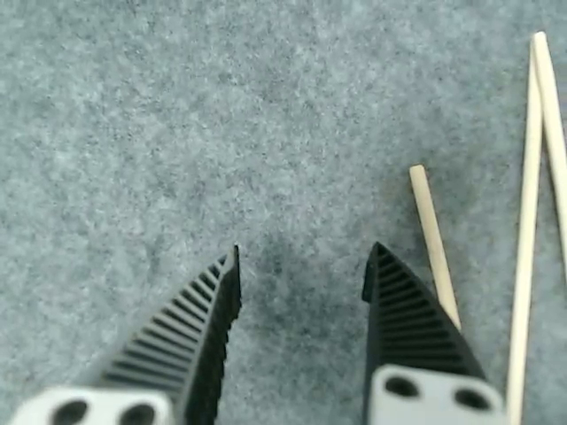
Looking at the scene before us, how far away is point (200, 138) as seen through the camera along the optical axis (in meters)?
0.153

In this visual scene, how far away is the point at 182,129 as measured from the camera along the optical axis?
0.153 m

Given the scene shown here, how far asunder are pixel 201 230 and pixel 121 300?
0.126 feet

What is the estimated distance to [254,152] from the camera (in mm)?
156

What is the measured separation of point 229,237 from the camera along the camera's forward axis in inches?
6.03

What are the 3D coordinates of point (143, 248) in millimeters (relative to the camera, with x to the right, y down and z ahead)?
(-52, 13, 149)

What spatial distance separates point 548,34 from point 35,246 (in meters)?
0.225

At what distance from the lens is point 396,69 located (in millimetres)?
164

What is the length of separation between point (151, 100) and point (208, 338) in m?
0.099

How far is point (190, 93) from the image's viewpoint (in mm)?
154

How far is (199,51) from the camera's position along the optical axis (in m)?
0.155

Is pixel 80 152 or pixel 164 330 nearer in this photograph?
pixel 164 330

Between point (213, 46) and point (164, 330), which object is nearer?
point (164, 330)

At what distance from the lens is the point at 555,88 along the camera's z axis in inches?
6.64

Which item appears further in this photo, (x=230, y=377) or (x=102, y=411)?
(x=230, y=377)

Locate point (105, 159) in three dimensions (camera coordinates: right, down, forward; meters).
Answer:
(-0.066, -0.020, 0.149)

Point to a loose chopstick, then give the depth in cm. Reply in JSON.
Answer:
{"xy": [433, 240], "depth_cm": 16.0}

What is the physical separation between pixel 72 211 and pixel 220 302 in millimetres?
77
